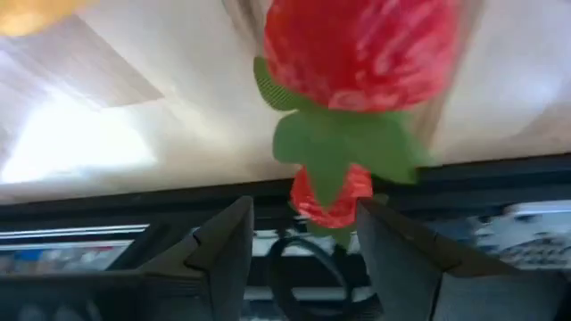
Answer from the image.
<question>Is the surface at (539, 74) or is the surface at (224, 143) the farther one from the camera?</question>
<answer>surface at (224, 143)</answer>
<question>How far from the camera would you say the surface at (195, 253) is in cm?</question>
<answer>6.3</answer>
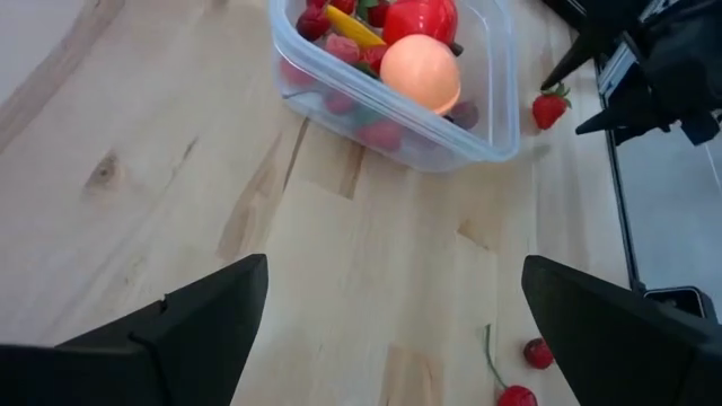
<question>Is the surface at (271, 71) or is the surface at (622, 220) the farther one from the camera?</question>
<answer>surface at (622, 220)</answer>
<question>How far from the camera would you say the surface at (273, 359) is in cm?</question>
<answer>18.3</answer>
